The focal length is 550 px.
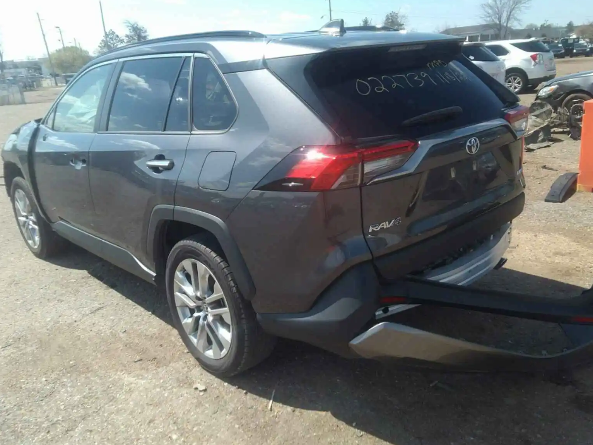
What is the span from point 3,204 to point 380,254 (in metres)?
7.23

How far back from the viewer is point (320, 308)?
8.46 feet

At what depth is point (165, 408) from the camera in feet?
10.1

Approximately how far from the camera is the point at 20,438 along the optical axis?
9.64 ft

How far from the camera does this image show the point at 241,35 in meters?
3.07

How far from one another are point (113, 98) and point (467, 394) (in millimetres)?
2999

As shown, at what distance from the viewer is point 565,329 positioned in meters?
3.01

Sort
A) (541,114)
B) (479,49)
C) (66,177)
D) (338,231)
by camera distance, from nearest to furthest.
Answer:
1. (338,231)
2. (66,177)
3. (541,114)
4. (479,49)

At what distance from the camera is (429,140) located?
2.62 metres

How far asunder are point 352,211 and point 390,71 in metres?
0.84

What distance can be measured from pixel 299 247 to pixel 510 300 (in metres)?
1.20

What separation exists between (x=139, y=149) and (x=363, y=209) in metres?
1.63

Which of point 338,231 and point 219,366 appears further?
point 219,366

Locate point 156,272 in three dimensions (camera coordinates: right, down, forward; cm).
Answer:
(-90, 32, 355)

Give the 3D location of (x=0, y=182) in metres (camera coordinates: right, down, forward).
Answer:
(-5.17, -0.71, 9.67)

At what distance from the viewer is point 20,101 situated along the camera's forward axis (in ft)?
153

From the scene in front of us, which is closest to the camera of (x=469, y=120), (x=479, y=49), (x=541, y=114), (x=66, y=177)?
(x=469, y=120)

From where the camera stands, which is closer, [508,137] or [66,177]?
[508,137]

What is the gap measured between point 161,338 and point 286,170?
1888 millimetres

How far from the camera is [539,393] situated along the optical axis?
290 cm

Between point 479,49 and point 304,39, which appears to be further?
point 479,49

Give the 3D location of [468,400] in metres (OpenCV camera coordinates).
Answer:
(0.91, 0.94, 2.90)

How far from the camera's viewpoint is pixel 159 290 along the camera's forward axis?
14.0 feet
